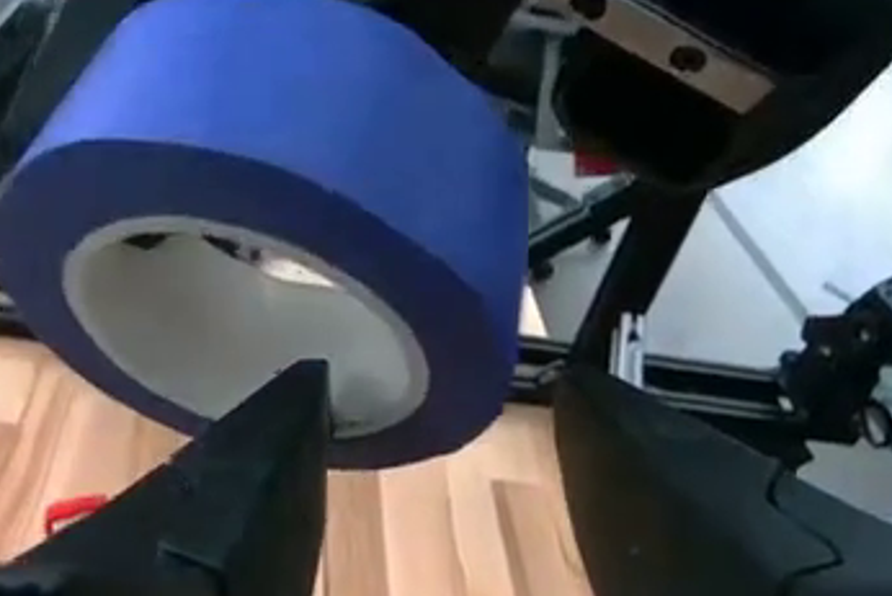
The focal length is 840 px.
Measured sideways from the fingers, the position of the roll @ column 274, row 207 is 19 millimetres to the left.
